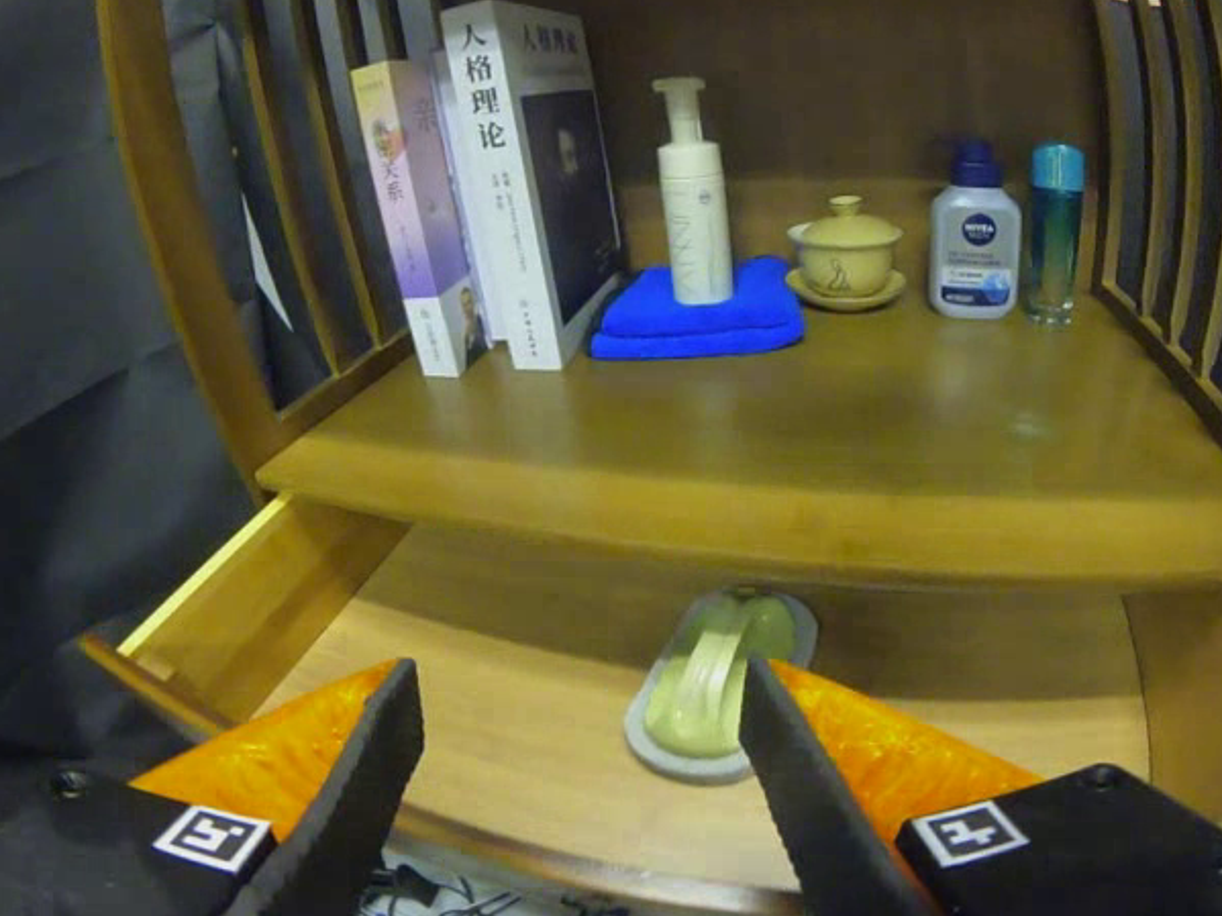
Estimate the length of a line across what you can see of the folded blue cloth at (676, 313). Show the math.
Physical span ≈ 12.6 cm
Opposite edges: (599, 322), (796, 300)
Apparent span = √((796 − 599)² + (322 − 300)²) = 198 px
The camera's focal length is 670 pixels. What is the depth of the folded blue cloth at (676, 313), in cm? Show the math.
Distance from the camera = focal length × physical span ÷ apparent span = 670 × 12.6 ÷ 198 = 42.6 cm
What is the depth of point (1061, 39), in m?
0.326
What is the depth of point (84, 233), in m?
0.654
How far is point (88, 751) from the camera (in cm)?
57.3
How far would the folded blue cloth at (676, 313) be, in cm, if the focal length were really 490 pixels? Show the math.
Distance from the camera = focal length × physical span ÷ apparent span = 490 × 12.6 ÷ 198 = 31.2 cm
